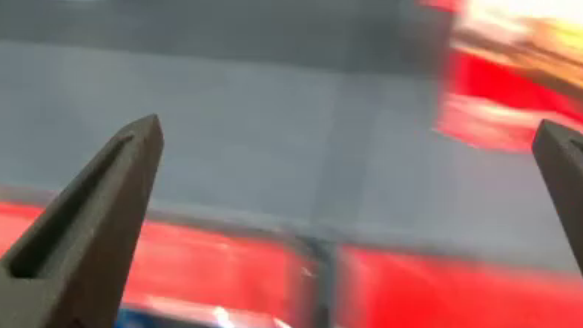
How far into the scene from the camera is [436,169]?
24.9 cm

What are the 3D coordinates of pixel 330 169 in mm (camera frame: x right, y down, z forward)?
(20, 3, 250)

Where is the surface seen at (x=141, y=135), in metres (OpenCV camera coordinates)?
(-0.035, -0.007, 0.117)

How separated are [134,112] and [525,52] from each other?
8.47 inches

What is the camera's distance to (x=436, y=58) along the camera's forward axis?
0.335 m

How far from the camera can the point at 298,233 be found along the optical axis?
22.4 centimetres

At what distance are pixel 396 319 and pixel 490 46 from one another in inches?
5.33

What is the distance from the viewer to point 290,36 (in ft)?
1.185

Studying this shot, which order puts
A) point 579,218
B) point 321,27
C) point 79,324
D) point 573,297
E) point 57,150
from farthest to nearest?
point 321,27
point 57,150
point 573,297
point 579,218
point 79,324

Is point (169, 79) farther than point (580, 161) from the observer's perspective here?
Yes

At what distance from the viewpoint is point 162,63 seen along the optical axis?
0.332m

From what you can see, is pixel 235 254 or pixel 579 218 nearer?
pixel 579 218

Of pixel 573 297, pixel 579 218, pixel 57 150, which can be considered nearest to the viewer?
pixel 579 218

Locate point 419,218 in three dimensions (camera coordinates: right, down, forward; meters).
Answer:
(0.059, 0.025, 0.225)

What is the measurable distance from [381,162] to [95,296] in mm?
186

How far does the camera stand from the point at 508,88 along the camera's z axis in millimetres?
244

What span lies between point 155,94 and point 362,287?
0.172m

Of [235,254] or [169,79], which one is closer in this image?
[235,254]

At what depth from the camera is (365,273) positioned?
8.71 inches

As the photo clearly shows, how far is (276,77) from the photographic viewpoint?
1.043 ft

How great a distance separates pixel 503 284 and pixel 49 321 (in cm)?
18.8

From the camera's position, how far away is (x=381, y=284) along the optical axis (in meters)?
0.219

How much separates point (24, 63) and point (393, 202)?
26.4 centimetres
